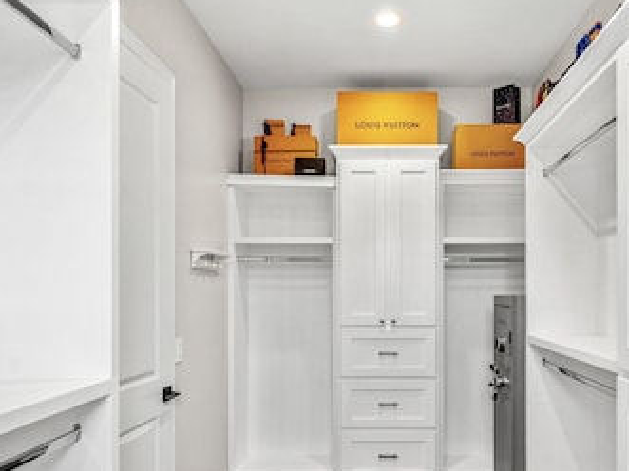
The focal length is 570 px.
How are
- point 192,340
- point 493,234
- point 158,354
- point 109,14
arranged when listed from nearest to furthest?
point 109,14 < point 158,354 < point 192,340 < point 493,234

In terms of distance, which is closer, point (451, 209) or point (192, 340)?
point (192, 340)

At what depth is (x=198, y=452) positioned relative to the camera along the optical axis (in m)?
3.06

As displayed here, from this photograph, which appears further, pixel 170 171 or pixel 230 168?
pixel 230 168

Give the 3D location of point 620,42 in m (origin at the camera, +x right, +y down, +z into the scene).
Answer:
(0.89, -0.56, 1.63)

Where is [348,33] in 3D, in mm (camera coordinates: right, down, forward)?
(203, -1082, 3234)

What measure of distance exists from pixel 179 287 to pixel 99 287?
131 cm

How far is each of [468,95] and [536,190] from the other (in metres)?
1.44

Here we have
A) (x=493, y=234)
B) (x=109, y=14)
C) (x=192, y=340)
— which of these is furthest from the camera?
(x=493, y=234)

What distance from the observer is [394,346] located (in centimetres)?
346

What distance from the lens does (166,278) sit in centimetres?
263

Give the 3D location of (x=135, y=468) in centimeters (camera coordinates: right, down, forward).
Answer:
(-70, 93, 231)

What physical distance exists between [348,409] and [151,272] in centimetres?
159

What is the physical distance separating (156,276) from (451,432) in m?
2.27

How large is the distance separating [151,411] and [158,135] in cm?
118

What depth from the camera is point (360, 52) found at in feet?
11.4

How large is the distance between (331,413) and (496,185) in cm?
187

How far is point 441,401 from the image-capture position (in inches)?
135

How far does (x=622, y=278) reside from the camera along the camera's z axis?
1.56 m

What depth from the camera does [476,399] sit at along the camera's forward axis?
3715mm

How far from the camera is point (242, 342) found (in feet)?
12.4

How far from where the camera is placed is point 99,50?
63.6 inches

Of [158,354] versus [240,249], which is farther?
[240,249]
